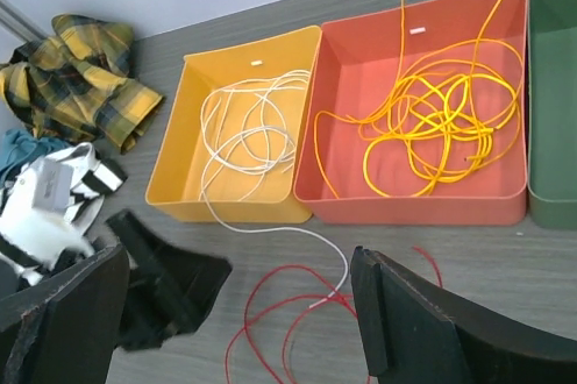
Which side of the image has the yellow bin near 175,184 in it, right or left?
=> left
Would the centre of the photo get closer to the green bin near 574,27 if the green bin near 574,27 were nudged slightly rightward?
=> no
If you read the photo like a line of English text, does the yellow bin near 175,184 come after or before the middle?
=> before
